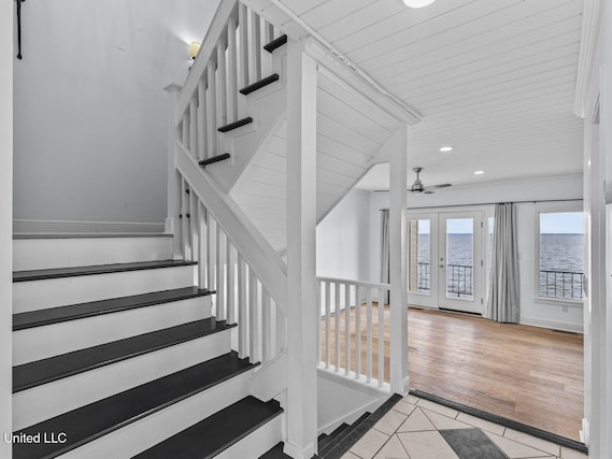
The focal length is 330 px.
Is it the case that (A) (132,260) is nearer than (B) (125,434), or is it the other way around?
(B) (125,434)

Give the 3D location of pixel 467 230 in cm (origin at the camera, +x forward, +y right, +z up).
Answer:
(615, 307, -2)

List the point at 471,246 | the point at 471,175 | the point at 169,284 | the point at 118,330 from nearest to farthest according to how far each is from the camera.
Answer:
the point at 118,330, the point at 169,284, the point at 471,175, the point at 471,246

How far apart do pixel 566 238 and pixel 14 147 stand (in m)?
6.96

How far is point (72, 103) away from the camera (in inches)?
110

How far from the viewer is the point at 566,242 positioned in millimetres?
5174

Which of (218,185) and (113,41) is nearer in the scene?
(218,185)

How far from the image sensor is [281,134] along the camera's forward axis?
6.50 ft

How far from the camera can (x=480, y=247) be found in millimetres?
5968

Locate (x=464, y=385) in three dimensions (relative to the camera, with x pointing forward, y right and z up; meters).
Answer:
(3.19, 1.56, -1.54)

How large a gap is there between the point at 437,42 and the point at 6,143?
1671 millimetres

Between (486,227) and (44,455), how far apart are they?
639cm

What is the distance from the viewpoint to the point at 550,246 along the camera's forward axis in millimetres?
5312

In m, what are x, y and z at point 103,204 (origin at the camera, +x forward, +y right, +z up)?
(2.97, -1.79, 0.22)

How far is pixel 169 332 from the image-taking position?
184cm

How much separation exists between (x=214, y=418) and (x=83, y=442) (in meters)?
0.58

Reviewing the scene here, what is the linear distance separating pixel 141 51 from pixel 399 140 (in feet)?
8.61

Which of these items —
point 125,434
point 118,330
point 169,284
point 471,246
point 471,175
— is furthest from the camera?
point 471,246

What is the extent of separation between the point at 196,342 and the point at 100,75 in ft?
8.48

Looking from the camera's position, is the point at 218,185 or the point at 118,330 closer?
the point at 118,330

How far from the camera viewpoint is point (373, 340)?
458cm

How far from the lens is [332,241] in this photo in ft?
20.8

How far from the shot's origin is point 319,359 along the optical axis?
3.28 metres
